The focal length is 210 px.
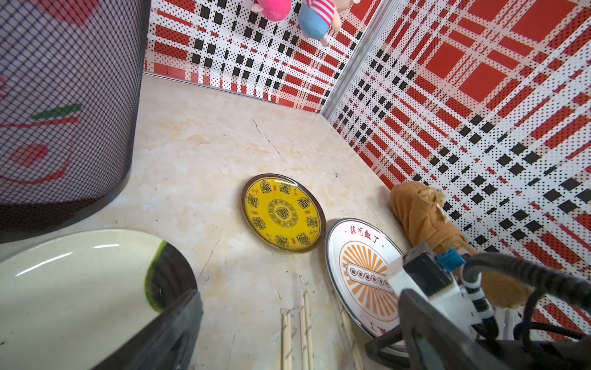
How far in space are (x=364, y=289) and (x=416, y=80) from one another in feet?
1.99

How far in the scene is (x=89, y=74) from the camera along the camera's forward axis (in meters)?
0.14

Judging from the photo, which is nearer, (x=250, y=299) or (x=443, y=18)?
(x=250, y=299)

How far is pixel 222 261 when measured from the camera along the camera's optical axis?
0.25m

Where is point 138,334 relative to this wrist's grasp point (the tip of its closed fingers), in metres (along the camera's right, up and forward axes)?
(-0.054, 0.003, -0.026)

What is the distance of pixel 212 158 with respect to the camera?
0.36 m

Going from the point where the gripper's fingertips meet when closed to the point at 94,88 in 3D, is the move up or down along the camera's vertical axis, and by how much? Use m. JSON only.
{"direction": "up", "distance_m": 0.115}

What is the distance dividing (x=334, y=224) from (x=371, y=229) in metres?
0.10

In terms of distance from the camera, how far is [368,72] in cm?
74.3

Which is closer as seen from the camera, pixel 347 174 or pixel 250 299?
pixel 250 299

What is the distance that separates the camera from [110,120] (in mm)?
180

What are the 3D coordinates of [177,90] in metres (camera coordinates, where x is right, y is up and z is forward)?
(-0.266, 0.189, 0.454)

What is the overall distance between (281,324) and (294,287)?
1.82 inches

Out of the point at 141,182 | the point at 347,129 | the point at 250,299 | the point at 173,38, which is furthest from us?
the point at 347,129

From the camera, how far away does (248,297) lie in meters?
0.24

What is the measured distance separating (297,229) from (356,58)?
26.39 inches

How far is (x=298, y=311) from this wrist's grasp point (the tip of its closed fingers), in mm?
186

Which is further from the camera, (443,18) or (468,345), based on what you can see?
(443,18)

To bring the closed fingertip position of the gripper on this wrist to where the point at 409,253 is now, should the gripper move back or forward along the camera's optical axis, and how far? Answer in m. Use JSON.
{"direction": "forward", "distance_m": 0.107}

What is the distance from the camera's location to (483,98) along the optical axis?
531 mm

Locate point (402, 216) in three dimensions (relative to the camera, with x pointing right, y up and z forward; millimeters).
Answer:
(248, -75, 497)

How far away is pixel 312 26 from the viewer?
0.51 metres

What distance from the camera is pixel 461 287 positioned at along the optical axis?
17.8cm

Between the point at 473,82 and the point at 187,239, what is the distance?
2.380 feet

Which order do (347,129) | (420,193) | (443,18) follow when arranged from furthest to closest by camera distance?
1. (347,129)
2. (443,18)
3. (420,193)

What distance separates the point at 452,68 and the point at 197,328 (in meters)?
0.76

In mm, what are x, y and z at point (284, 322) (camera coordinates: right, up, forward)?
(-16, -149, 236)
